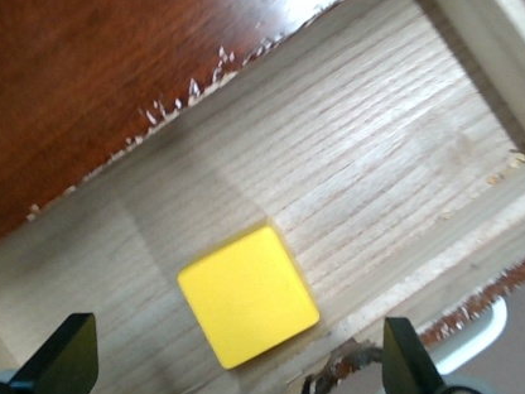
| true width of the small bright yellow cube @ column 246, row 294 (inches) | 2 |
